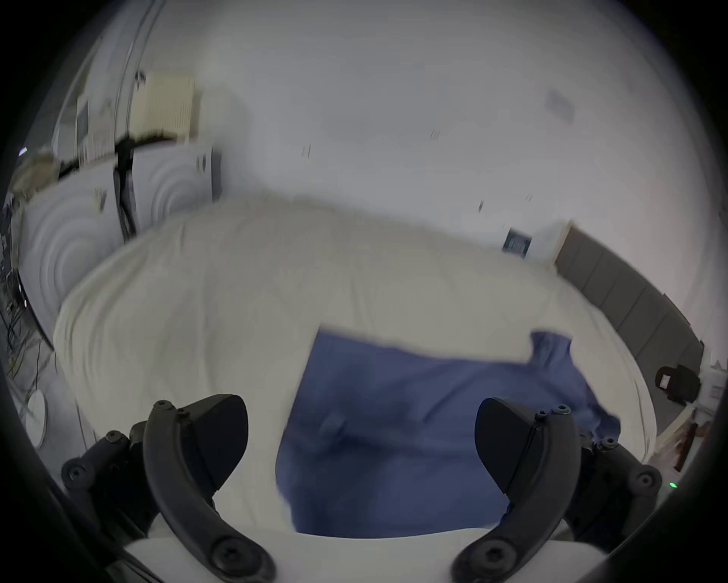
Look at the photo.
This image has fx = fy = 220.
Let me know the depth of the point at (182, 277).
15.4 in

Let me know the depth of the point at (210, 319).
12.8 in

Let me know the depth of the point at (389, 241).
29.3 in

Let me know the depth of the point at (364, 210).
43.6 in

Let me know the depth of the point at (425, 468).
8.0 in

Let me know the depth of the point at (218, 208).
31.5 in

